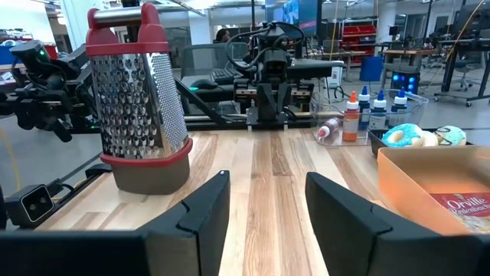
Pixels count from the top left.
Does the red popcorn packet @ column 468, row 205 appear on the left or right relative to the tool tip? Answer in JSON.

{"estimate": "right"}

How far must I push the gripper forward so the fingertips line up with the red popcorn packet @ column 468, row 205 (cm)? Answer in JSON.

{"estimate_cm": 19.9}

